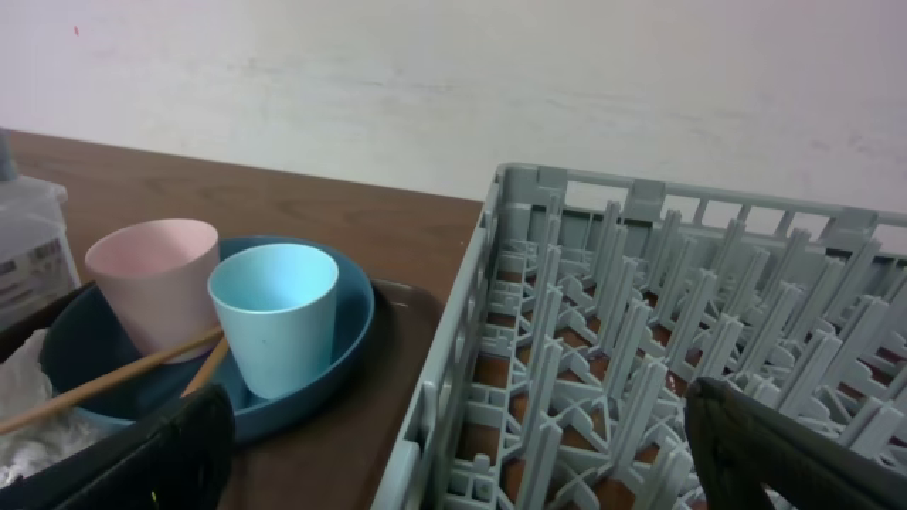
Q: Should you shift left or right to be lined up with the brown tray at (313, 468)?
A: Left, that's it.
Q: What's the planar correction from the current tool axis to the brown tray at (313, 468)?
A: It's 80 mm to the left and 154 mm down in the gripper's frame.
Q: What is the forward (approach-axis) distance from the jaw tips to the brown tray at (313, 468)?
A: 119 mm.
